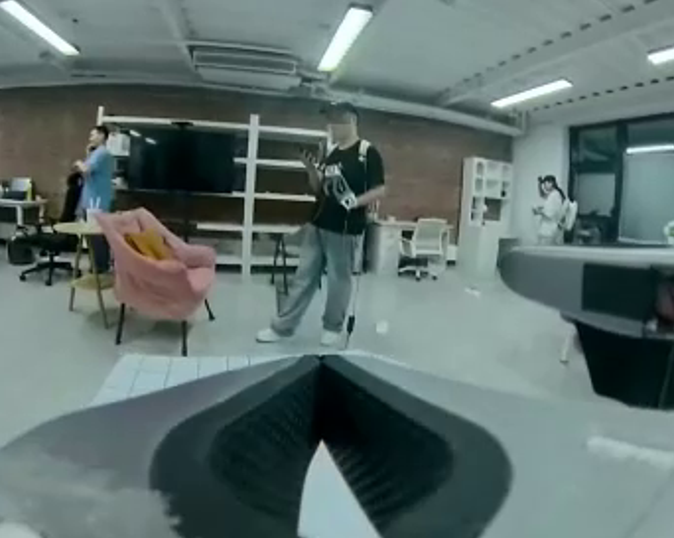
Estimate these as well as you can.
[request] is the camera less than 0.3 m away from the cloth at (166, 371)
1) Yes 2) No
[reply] 2
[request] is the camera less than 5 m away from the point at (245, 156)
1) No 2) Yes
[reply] 2
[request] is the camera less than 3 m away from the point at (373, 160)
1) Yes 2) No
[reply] 1
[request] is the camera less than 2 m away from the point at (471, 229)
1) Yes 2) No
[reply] 2
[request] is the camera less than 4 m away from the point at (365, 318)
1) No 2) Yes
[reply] 2
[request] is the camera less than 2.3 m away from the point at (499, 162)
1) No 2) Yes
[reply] 1
